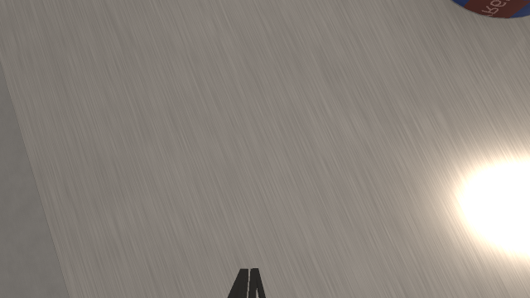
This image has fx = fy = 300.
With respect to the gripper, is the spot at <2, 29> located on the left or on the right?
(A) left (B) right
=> A
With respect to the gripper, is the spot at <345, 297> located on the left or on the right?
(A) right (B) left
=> A
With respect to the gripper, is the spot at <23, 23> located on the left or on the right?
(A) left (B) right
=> A
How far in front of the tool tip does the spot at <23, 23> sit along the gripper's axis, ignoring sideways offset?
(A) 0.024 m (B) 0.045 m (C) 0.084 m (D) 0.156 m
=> C
